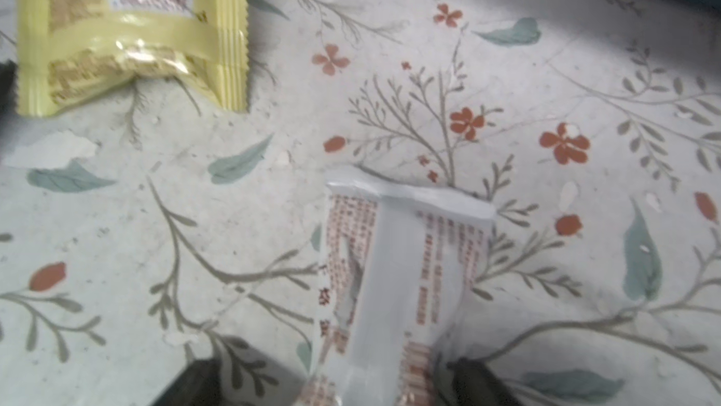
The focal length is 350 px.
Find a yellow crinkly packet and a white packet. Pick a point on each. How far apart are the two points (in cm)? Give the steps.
Yellow crinkly packet: at (107, 31), depth: about 11.2 cm
White packet: at (404, 245), depth: about 10.9 cm
Difference in the image plane: about 11.4 cm
Depth difference = 11.2 - 10.9 = 0.3 cm
Distance = sqrt(difference in the image plane^2 + depth difference^2) = sqrt(11.4^2 + 0.3^2) = 11.4 cm
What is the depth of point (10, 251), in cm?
11.4
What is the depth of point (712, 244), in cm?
11.4
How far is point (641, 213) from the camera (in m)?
0.118
